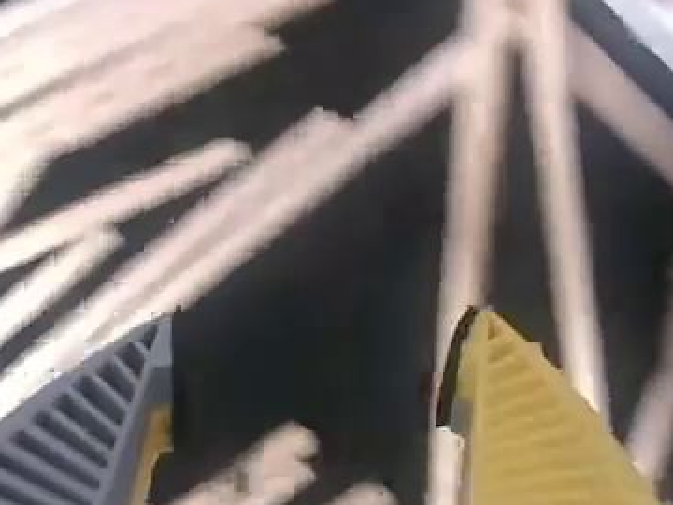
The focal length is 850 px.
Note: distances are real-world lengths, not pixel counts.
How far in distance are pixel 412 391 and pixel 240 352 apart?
3.8 cm

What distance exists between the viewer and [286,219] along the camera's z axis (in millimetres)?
184

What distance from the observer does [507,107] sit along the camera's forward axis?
0.596 ft

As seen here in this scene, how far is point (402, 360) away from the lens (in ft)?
0.601

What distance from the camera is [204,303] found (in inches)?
7.32

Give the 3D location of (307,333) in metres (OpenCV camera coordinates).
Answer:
(-0.006, 0.018, 0.185)

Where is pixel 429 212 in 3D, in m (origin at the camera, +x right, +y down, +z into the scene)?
(0.020, -0.009, 0.183)

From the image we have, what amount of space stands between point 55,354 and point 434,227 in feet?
0.291

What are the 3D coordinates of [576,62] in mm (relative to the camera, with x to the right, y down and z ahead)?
(50, -40, 181)

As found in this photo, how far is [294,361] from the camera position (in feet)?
0.606

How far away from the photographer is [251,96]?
18.7 centimetres

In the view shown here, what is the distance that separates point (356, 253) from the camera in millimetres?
184

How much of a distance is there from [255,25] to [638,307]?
10.1 cm

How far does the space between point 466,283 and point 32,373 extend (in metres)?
0.098

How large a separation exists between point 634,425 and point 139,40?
13.4 cm

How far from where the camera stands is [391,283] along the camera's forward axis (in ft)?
0.601

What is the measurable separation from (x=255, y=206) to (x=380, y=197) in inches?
1.07

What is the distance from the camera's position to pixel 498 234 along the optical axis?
0.595ft
